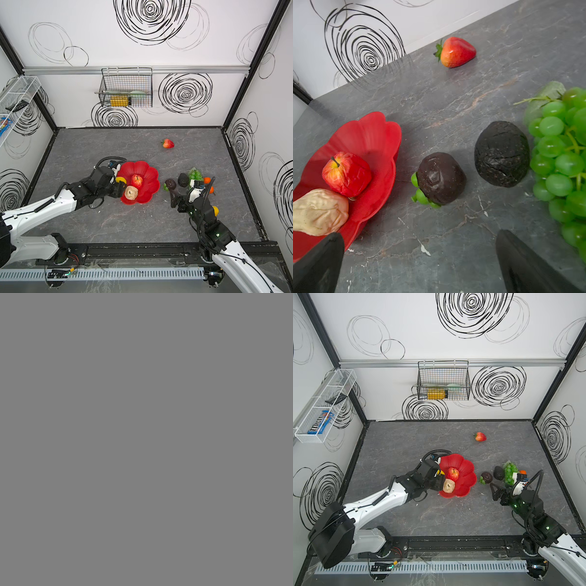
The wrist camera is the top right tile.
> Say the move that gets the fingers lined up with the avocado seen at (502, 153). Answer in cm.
right by 8.5; up by 0.7
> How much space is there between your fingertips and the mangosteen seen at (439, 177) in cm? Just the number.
9.3
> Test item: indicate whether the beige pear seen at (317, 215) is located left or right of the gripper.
left
